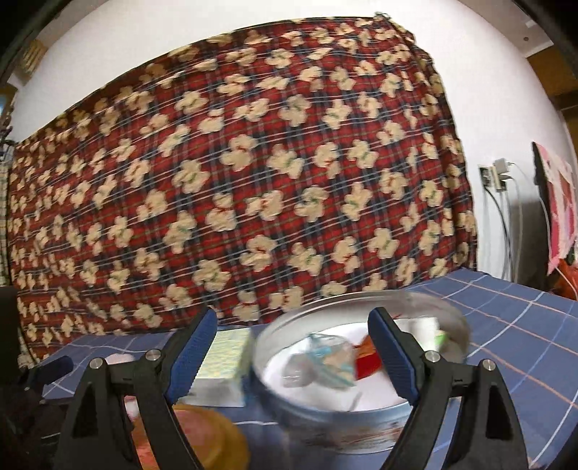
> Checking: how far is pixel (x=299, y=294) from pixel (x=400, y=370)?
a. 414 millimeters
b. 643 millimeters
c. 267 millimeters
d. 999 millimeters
a
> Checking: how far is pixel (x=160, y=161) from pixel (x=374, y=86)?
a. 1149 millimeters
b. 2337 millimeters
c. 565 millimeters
c
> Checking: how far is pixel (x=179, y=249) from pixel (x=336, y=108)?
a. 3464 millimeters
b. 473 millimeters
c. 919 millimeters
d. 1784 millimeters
b
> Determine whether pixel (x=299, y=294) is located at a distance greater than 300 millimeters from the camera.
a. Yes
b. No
a
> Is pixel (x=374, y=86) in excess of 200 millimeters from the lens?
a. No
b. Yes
b
